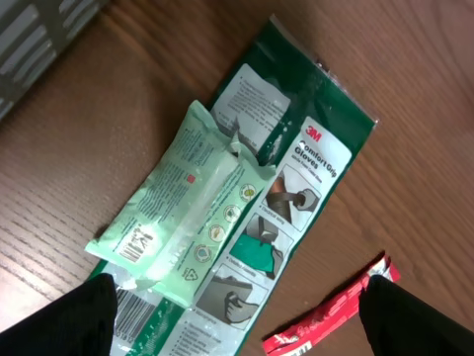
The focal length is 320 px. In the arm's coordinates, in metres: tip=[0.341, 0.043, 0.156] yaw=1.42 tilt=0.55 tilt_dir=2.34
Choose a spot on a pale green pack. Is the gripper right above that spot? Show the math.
Pale green pack: pixel (161, 240)
Where the gripper would land: (168, 221)
Gap right in the picture ≈ -0.004 m
Gap up in the picture ≈ -0.013 m
Picture right, in the arm's axes = (cos(yaw), sin(yaw)) = (cos(1.42), sin(1.42)) = (0.150, 0.989)
Picture up, in the arm's axes = (-sin(yaw), cos(yaw)) = (-0.989, 0.150)
Move = gap right × picture right + gap up × picture up = -0.004 × (0.150, 0.989) + (-0.013) × (-0.989, 0.150) = (0.012, -0.006) m
Goal = tip + move = (0.341, 0.043) + (0.012, -0.006) = (0.353, 0.037) m
Distance to move = √(0.012² + (-0.006)²) = 0.013 m
Lined up (within 0.02 m)? 0.013 < 0.02, so yes
